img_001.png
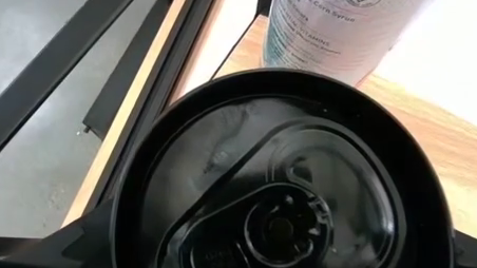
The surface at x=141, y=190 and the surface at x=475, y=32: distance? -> 35.1 cm
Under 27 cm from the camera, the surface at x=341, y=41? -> yes
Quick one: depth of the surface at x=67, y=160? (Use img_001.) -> 106.2 cm
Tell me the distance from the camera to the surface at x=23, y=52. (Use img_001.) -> 117.7 cm
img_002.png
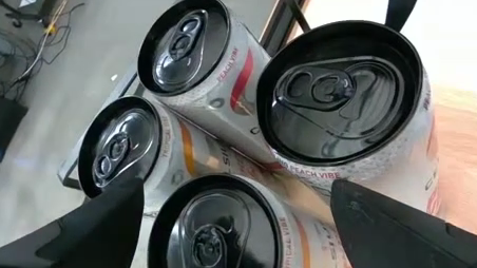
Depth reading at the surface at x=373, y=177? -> 11.9 cm
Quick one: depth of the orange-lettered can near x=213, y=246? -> 11.7 cm
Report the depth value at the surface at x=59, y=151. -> 186.2 cm
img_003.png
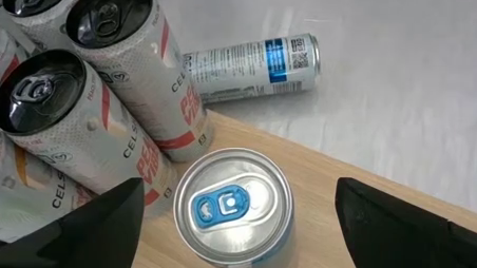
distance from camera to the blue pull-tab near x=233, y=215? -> 14.4 cm
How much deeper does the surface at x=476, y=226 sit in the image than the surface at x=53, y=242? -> 19.1 cm
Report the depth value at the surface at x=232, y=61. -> 34.7 cm
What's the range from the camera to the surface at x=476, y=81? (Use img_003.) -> 35.5 cm
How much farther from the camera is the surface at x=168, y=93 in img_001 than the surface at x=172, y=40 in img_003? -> 5.3 cm
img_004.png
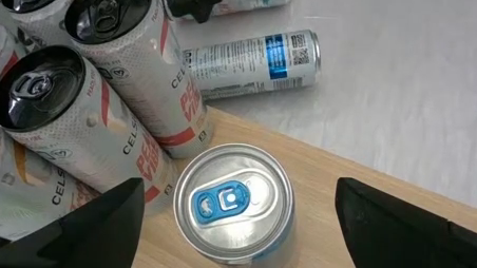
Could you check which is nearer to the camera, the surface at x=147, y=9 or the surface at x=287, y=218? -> the surface at x=287, y=218
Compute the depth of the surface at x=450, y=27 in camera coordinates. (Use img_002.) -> 30.8 cm
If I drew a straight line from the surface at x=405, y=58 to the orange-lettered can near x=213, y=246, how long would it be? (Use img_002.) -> 8.8 cm
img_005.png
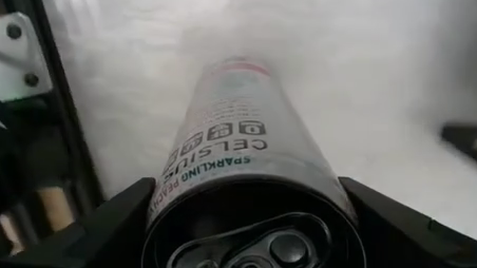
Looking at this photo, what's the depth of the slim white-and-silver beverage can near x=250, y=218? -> 8.2 cm
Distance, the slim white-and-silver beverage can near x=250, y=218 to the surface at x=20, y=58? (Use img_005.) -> 19.4 cm
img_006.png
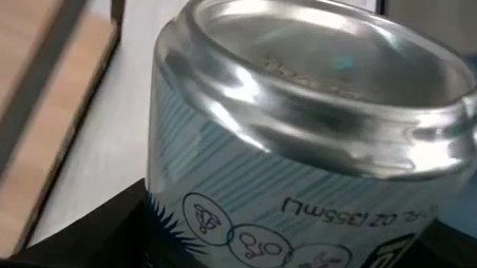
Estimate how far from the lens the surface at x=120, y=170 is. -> 30.0 cm
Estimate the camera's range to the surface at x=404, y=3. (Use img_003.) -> 41.8 cm
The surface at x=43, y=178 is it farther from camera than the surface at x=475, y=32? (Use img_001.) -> yes
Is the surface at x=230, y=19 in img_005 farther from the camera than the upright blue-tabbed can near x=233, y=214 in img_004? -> yes
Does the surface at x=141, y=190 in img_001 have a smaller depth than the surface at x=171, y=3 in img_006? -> yes
